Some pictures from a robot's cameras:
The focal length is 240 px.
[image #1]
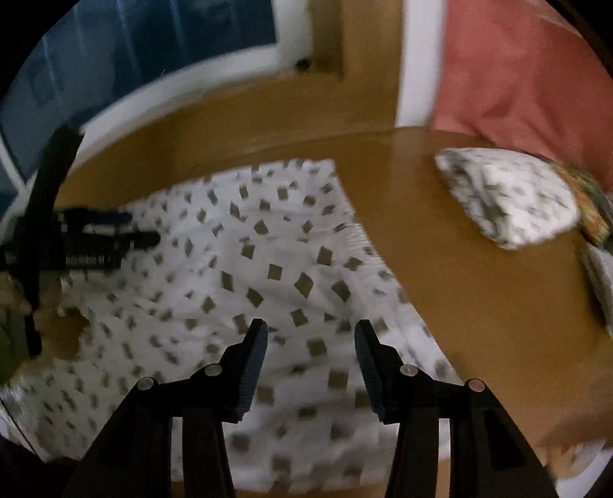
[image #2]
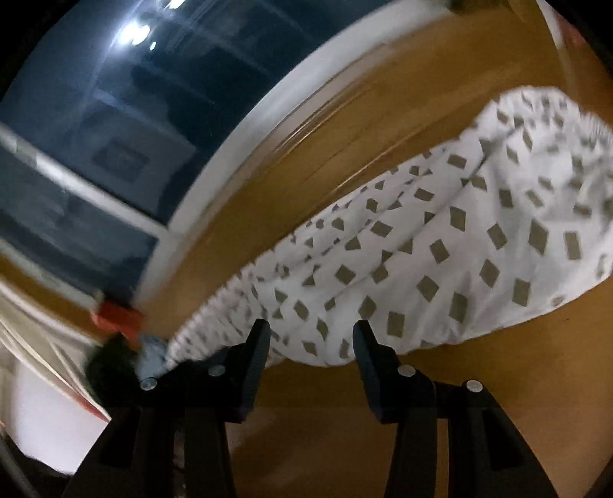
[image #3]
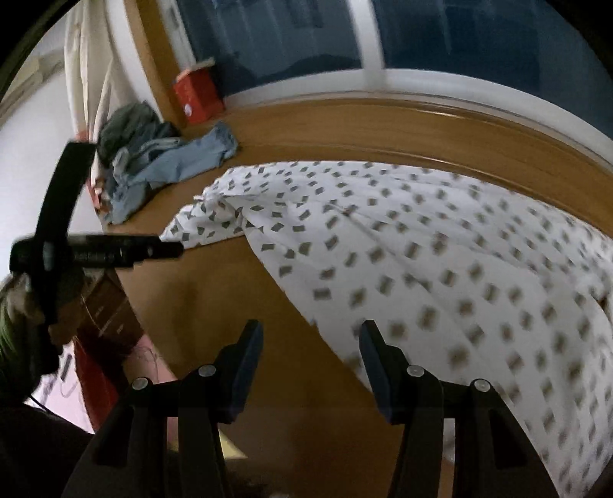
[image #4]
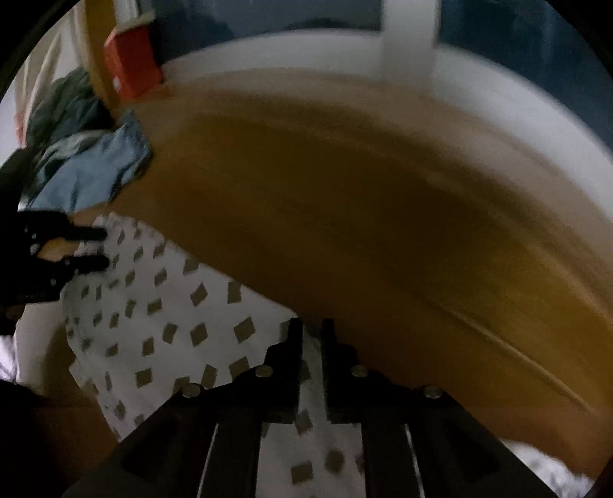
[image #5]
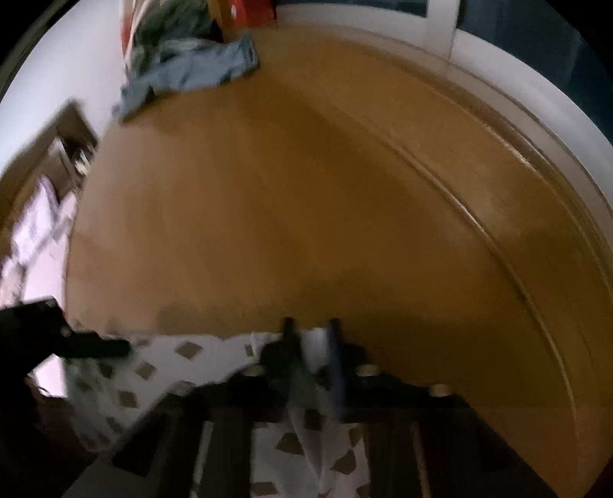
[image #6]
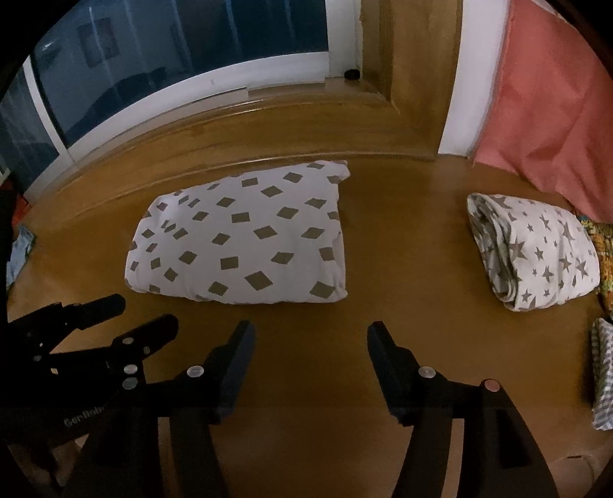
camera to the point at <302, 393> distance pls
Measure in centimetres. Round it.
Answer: Looks like 20 cm.
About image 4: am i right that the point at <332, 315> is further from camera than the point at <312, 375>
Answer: Yes
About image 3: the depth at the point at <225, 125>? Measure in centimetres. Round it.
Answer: About 53 cm from the camera.
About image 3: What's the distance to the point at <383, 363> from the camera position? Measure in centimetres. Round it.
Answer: Looks like 9 cm.
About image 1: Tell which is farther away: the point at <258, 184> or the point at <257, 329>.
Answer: The point at <258, 184> lies farther out.
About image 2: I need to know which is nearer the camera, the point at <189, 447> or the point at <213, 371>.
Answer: The point at <189, 447>, by the look of it.
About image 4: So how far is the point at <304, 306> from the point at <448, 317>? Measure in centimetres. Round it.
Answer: 9 cm or so.
